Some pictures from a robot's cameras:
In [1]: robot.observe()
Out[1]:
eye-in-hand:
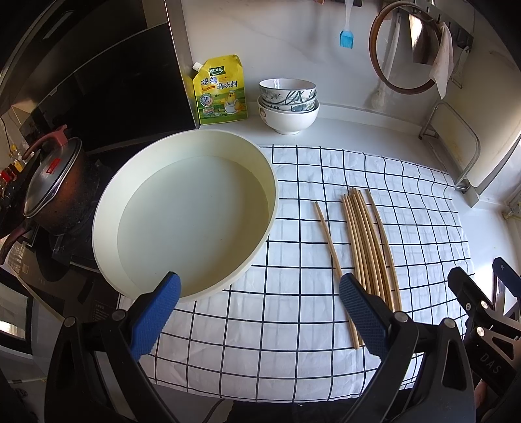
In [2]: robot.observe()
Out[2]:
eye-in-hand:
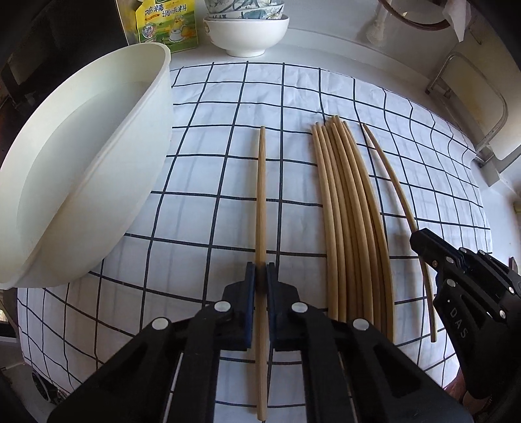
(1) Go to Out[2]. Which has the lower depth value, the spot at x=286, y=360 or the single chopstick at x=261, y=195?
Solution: the spot at x=286, y=360
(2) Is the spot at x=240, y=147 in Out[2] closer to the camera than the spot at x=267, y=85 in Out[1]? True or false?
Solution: true
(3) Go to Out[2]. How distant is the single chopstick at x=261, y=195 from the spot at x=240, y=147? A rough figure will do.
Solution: 5 centimeters
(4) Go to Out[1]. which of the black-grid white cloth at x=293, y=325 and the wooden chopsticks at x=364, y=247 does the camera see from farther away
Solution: the wooden chopsticks
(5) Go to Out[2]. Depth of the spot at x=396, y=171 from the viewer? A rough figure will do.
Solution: 17 centimeters
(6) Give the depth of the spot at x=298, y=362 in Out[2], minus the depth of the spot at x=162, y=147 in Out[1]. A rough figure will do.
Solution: -21 centimeters
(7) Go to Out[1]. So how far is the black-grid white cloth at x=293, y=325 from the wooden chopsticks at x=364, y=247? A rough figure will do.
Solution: 16 centimeters
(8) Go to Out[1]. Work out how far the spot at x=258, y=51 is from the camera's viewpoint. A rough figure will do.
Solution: 33 centimeters
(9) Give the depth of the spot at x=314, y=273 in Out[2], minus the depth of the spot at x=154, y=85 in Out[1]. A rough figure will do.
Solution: -19 centimeters
